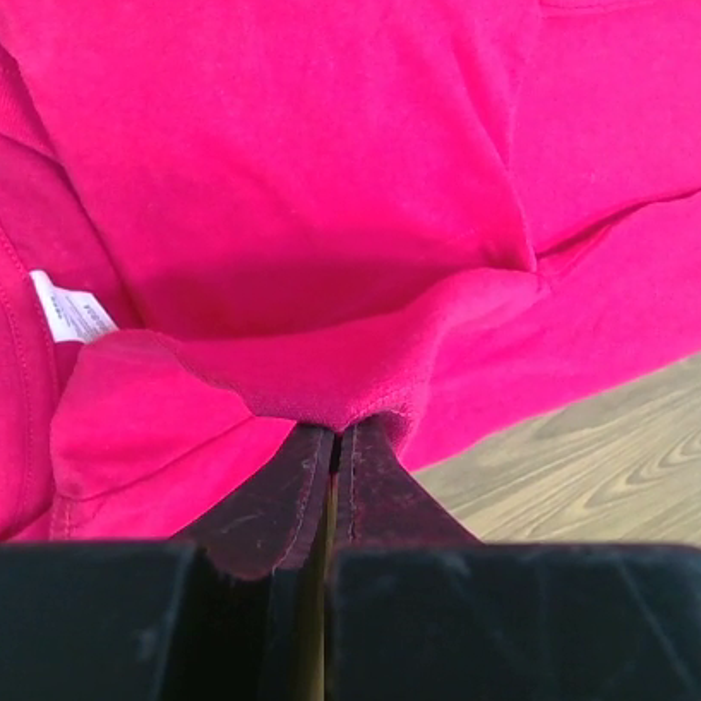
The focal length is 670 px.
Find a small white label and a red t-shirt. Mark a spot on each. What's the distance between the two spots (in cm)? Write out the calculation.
Small white label: pixel (77, 317), depth ≈ 22.3 cm
Red t-shirt: pixel (446, 179), depth ≈ 27.5 cm
Offset in the image plane ≈ 14.1 cm
Depth offset = 27.5 - 22.3 = 5.2 cm
Distance = sqrt(offset in the image plane^2 + depth offset^2) = sqrt(14.1^2 + 5.2^2) = 15.0 cm
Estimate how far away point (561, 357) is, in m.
0.339
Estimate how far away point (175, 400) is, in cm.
22.5
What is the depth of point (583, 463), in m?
0.394
